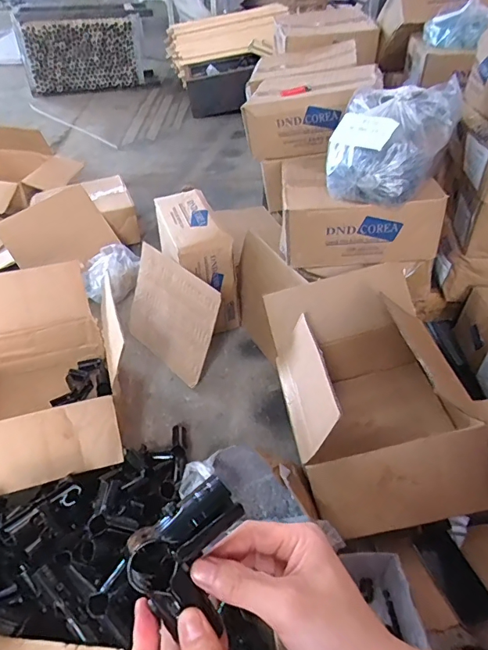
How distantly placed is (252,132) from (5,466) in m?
0.95

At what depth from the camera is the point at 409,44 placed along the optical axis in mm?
1541

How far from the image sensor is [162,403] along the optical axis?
1.05 metres

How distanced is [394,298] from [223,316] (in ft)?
1.51

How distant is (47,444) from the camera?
33.11 inches

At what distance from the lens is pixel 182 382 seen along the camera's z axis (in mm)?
1096

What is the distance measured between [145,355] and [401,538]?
73.4 centimetres

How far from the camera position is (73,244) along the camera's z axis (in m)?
1.47

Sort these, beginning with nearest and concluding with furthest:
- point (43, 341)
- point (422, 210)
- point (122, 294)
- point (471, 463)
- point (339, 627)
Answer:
point (339, 627)
point (471, 463)
point (422, 210)
point (43, 341)
point (122, 294)

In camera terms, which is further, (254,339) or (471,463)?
(254,339)

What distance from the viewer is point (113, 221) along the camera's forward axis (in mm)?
1505

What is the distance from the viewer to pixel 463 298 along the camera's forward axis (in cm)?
103.5

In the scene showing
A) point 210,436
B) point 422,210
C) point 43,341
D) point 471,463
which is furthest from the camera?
point 43,341

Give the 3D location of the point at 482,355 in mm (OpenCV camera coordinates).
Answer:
(503, 65, 937)

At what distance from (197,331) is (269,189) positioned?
46.1 cm

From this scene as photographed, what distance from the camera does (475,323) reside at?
3.148 feet

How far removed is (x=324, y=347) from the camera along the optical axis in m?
0.98

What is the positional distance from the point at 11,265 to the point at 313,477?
3.806 ft

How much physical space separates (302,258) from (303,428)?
38.0 centimetres

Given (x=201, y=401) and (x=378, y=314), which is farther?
(x=201, y=401)

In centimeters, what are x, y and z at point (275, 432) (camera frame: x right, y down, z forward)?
(6.9, 23.5, 97.4)

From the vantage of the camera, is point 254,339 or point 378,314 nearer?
point 378,314

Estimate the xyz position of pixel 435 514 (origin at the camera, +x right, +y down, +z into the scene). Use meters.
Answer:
(0.309, 0.307, 0.719)
